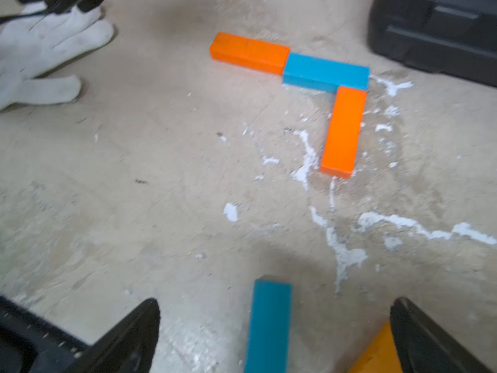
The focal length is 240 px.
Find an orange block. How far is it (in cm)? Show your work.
Location: (258, 55)
Endpoints: (211, 44), (286, 61)
Apparent size = √((286 - 211)² + (61 - 44)²) = 77 px
Actual size ≈ 9.0 cm
Depth = focal length × actual size / apparent size = 240 × 9.0 / 77 = 28.1 cm
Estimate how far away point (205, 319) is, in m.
0.186
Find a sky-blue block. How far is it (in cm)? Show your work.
Location: (312, 72)
Endpoints: (284, 67), (368, 83)
Apparent size = √((368 - 284)² + (83 - 67)²) = 86 px
Actual size ≈ 8.9 cm
Depth = focal length × actual size / apparent size = 240 × 8.9 / 86 = 24.8 cm
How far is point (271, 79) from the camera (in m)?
0.271
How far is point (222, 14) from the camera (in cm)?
31.4
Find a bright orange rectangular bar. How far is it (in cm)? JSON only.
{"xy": [375, 371], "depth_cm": 15.9}
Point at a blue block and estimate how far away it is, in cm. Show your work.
Location: (270, 315)
Endpoints: (249, 333), (288, 337)
Apparent size = √((288 - 249)² + (337 - 333)²) = 39 px
Actual size ≈ 2.8 cm
Depth = focal length × actual size / apparent size = 240 × 2.8 / 39 = 17.2 cm
